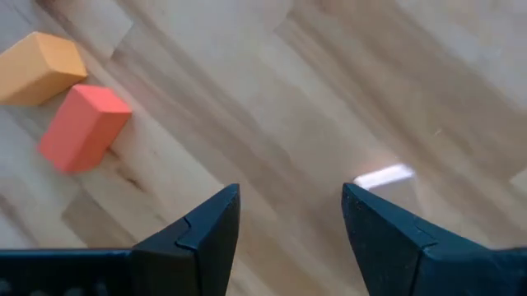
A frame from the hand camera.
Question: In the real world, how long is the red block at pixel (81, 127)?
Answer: ~6.8 cm

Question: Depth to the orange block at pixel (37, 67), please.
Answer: ~18.5 cm

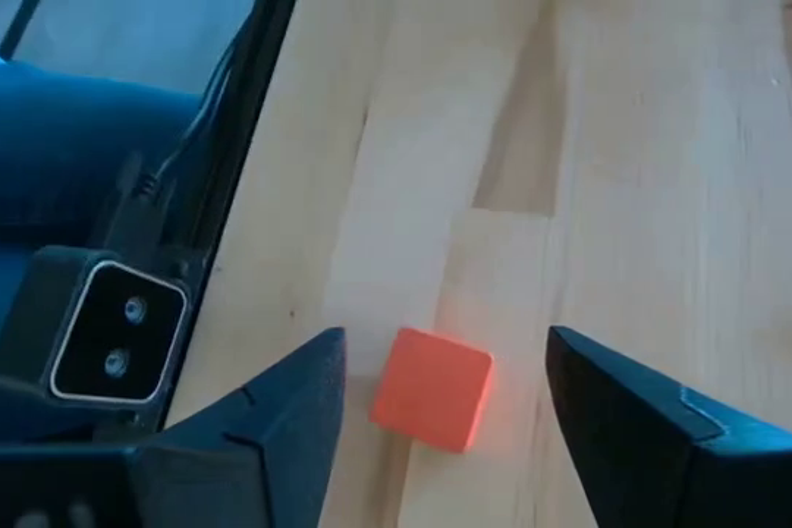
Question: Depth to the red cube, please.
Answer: ~13.6 cm

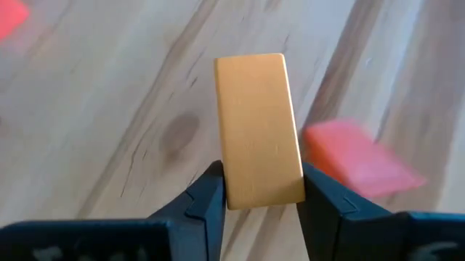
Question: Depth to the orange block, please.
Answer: ~8.7 cm

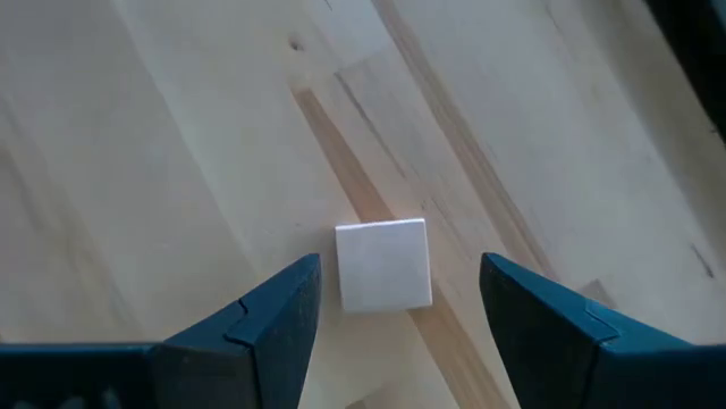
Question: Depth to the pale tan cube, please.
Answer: ~13.3 cm

